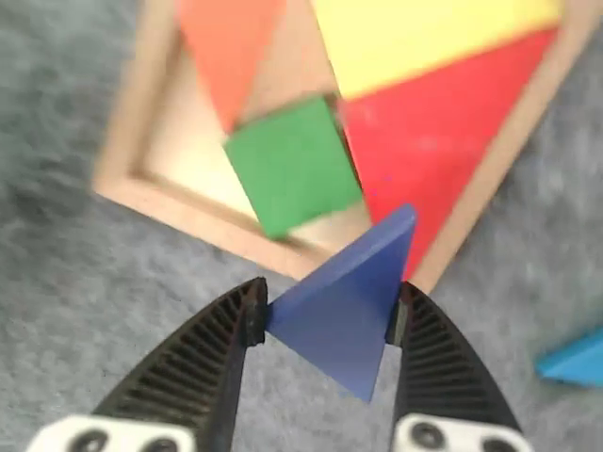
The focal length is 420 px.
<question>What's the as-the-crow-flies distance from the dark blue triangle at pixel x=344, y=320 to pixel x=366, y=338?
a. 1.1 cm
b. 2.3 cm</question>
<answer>a. 1.1 cm</answer>
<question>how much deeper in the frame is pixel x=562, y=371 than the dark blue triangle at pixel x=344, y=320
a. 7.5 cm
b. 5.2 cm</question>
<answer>b. 5.2 cm</answer>
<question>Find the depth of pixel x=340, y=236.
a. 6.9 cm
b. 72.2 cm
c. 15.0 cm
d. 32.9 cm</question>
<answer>c. 15.0 cm</answer>
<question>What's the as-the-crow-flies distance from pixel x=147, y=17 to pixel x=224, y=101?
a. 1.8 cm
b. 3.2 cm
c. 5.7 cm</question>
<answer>b. 3.2 cm</answer>
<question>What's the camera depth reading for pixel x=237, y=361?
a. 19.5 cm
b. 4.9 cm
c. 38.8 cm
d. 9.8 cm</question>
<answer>d. 9.8 cm</answer>
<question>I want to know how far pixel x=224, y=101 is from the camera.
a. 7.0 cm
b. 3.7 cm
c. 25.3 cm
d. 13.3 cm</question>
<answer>d. 13.3 cm</answer>
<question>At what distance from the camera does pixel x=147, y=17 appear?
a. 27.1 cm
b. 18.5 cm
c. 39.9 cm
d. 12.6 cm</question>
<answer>d. 12.6 cm</answer>
